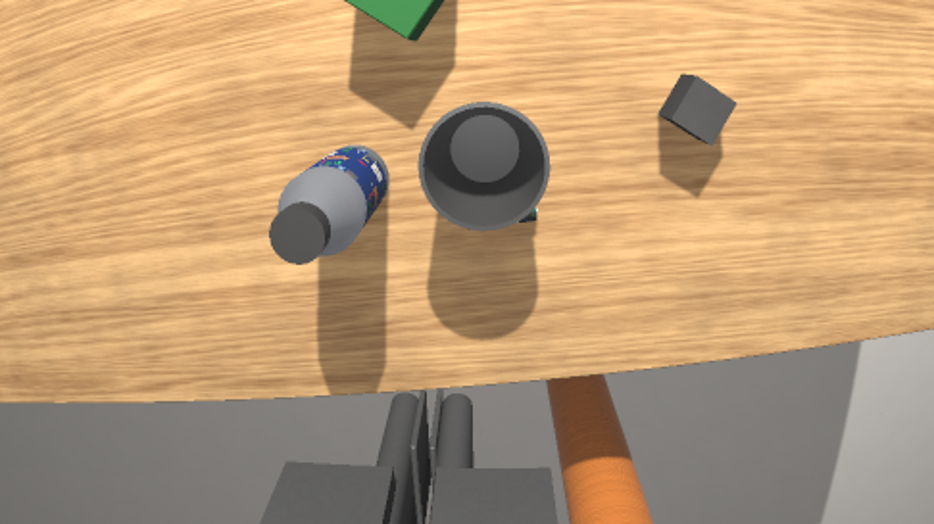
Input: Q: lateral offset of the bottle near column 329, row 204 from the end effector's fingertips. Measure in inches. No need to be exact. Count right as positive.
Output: -3
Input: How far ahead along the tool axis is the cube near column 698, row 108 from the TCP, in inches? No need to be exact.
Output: 12
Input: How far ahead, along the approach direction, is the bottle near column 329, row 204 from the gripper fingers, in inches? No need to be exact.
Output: 9
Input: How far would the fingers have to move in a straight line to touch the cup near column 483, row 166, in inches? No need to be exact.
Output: 13
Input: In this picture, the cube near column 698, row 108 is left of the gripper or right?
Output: right
